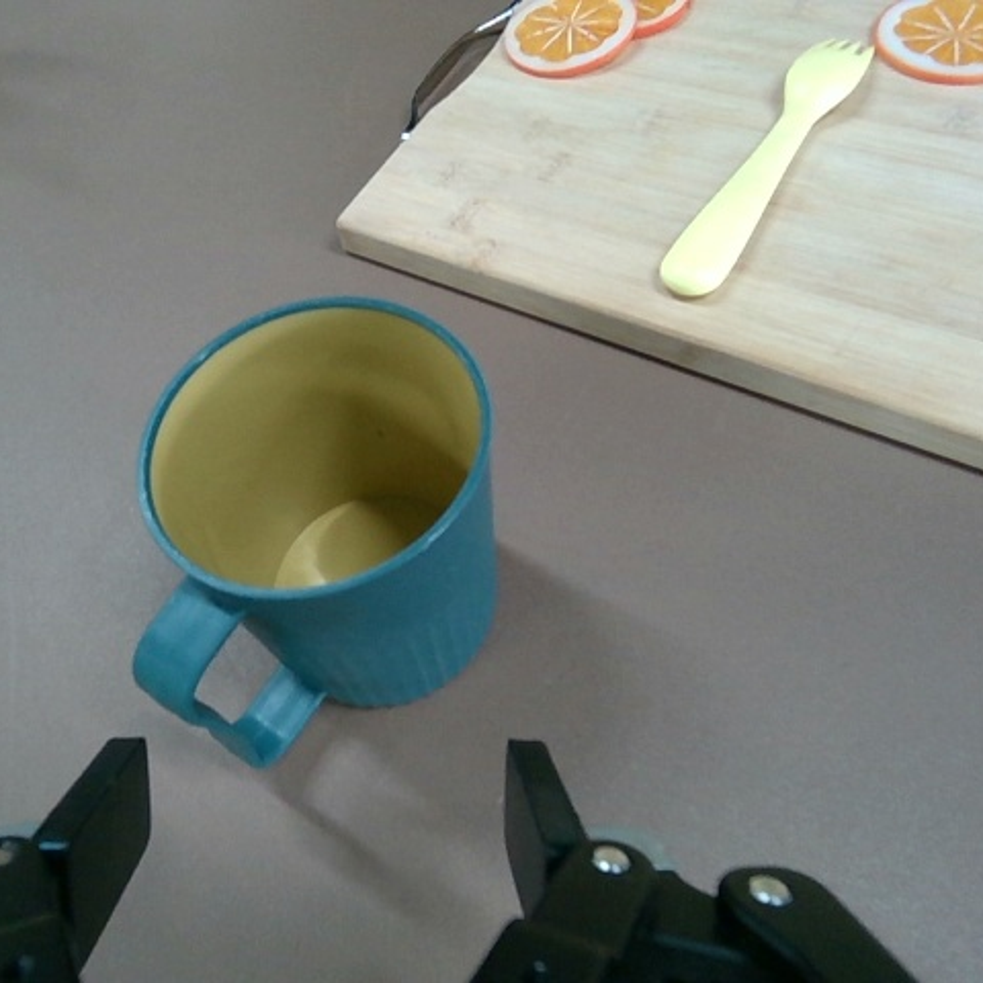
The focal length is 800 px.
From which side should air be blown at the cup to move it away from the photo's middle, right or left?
right

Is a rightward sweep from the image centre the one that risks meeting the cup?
no

